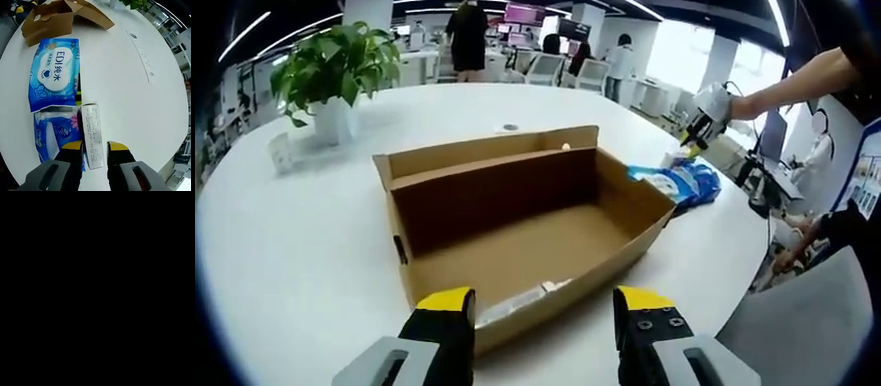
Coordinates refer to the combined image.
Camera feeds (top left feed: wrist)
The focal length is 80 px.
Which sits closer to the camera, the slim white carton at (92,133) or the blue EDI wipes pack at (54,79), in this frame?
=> slim white carton
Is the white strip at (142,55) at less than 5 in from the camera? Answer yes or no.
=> No
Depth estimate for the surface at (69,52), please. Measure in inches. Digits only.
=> 6.7
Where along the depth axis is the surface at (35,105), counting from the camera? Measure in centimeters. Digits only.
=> 13.2
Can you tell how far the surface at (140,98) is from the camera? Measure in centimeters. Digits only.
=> 23.1
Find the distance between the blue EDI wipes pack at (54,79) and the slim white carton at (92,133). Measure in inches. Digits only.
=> 4.8
